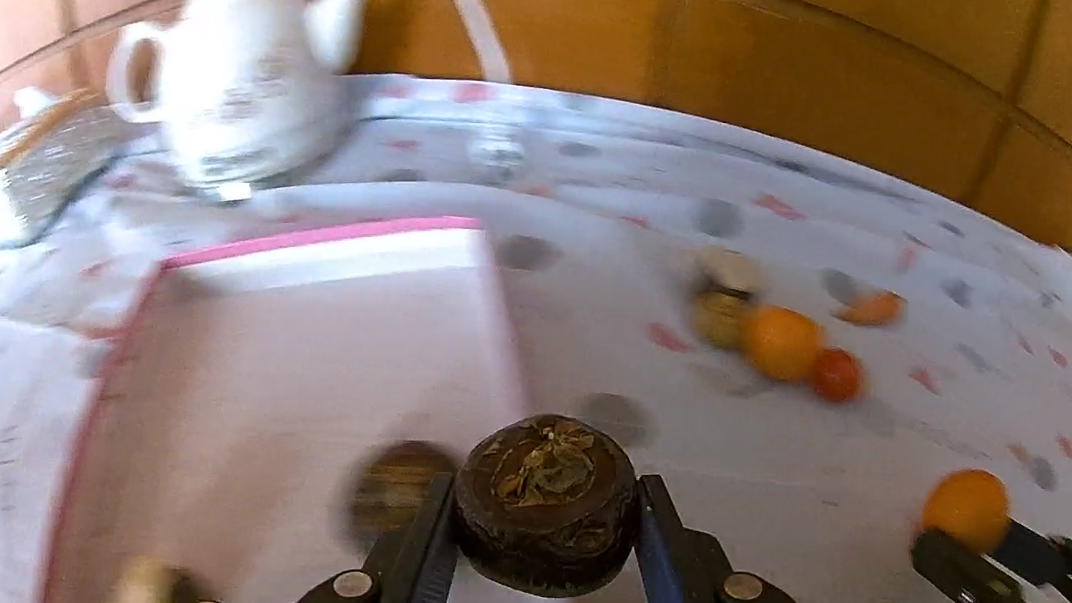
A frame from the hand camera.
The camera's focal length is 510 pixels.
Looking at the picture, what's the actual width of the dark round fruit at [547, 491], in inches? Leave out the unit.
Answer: 1.6
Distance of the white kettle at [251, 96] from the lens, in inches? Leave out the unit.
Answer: 11.0
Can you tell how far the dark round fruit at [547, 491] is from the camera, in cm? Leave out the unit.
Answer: 10.9
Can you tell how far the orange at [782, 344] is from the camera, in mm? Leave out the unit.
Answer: 229
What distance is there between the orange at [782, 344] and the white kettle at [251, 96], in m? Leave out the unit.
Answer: 0.366
